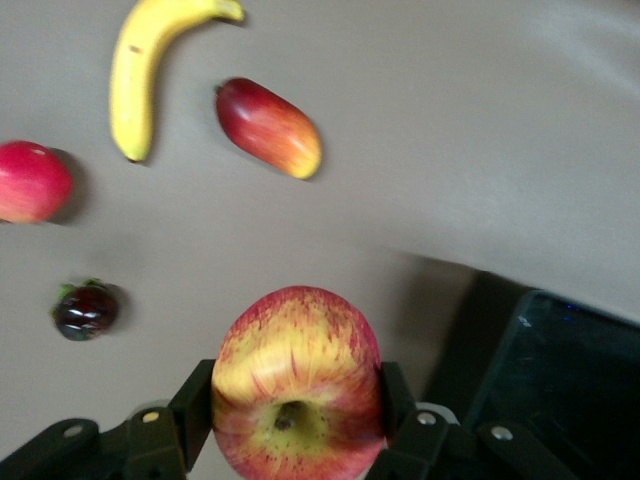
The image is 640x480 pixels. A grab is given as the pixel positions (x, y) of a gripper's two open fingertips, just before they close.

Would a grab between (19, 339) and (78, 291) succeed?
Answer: No

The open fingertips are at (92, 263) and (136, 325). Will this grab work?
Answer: No

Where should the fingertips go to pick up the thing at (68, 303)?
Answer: [[68, 279], [113, 336]]

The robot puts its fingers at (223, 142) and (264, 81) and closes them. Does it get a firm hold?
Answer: Yes

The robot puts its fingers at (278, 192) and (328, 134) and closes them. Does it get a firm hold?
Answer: No

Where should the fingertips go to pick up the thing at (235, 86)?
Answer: [[249, 165], [288, 91]]

